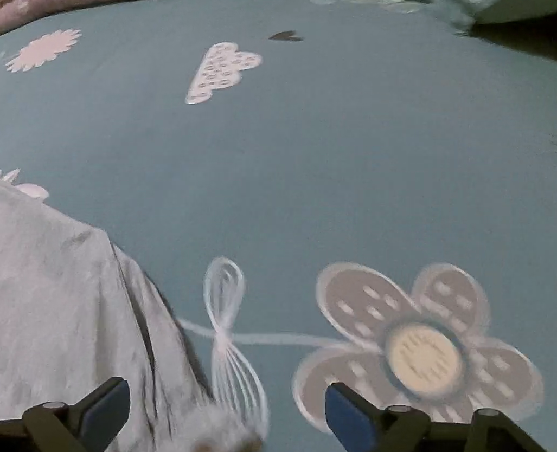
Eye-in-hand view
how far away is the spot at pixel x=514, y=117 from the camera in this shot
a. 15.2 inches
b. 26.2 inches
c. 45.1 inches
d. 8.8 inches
a.

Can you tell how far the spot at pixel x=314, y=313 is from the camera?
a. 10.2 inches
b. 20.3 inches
a.

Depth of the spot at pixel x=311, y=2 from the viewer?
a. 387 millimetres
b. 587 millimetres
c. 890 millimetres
b.

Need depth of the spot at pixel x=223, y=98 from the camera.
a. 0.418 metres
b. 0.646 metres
a.

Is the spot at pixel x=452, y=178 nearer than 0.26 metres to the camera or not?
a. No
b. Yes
a.

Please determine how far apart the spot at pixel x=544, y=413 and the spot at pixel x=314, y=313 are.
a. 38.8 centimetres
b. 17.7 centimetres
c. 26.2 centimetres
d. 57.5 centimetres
b.

